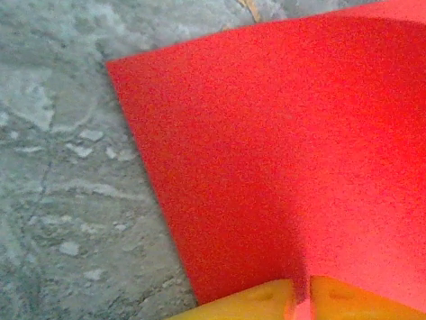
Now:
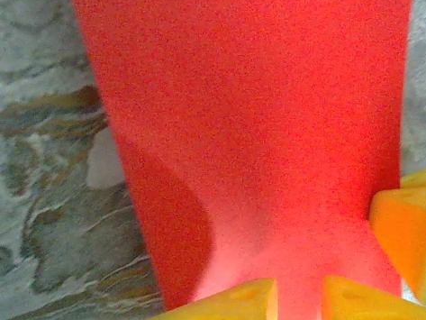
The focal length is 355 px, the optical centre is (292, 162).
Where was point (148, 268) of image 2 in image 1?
moved
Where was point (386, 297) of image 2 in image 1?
on the gripper
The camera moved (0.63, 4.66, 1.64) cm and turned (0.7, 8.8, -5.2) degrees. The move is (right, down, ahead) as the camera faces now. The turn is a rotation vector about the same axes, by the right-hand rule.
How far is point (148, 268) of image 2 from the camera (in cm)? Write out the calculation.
Match in image 1: it moved, so can't triangulate
Depth by eye ≈ 8.4 cm
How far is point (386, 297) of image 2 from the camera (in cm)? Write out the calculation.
Match in image 1: it moves with the camera, so can't triangulate
Depth by eye ≈ 7.5 cm
